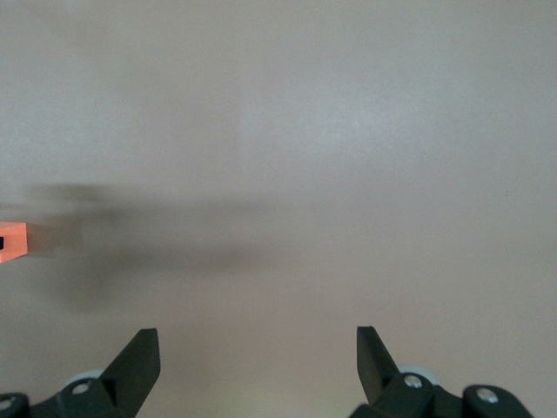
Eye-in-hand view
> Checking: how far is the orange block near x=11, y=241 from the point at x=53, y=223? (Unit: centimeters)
7.1
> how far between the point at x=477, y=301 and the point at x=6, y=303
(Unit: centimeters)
91.7
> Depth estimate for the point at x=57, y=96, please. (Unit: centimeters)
58.9
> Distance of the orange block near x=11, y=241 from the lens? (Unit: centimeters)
60.1
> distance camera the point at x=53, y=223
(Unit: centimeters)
63.1
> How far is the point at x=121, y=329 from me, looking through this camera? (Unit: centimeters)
66.5
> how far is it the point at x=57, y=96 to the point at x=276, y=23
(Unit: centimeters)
40.4
